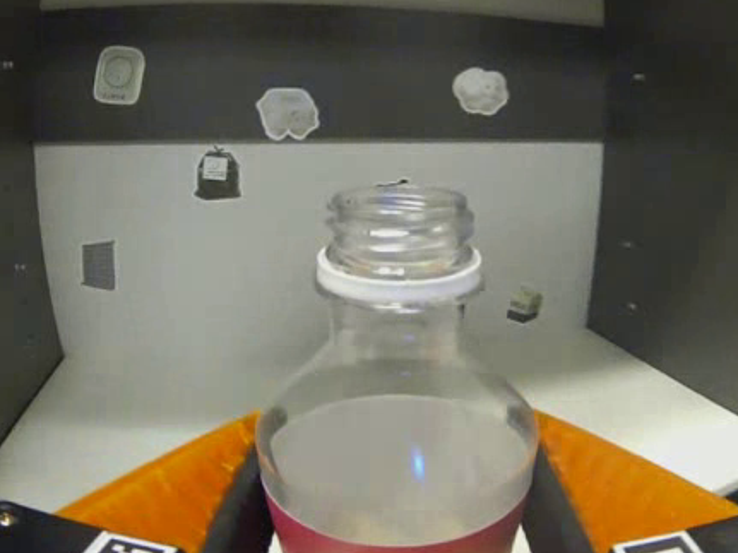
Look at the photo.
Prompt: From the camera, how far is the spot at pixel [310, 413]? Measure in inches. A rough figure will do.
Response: 4 in.

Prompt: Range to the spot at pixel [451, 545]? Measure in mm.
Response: 103 mm.

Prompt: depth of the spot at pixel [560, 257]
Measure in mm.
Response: 460 mm.

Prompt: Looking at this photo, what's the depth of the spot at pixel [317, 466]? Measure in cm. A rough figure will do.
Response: 10 cm.

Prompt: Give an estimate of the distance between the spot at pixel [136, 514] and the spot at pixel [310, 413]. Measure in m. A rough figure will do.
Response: 0.05 m.

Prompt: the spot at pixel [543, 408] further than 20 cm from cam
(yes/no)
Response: Yes.

